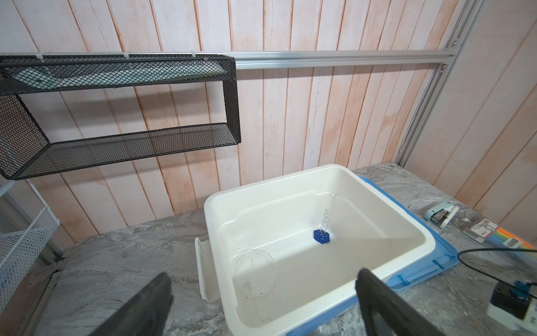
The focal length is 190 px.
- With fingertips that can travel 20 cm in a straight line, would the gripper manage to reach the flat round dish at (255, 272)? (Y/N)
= N.
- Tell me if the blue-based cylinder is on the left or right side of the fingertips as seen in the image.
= right
